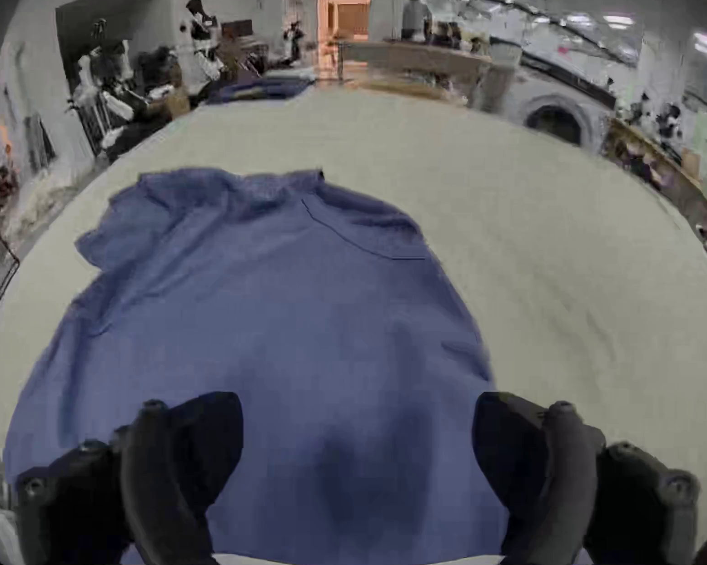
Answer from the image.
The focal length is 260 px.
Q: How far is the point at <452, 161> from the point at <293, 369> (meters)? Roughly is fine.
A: 0.36 meters.
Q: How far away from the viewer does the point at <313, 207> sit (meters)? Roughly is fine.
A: 0.24 meters.
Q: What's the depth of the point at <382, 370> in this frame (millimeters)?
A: 157 millimeters.
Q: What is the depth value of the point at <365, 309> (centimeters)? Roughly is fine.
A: 18 centimeters.
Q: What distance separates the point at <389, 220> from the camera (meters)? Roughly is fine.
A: 0.22 meters.
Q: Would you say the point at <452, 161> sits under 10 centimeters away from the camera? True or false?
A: False.
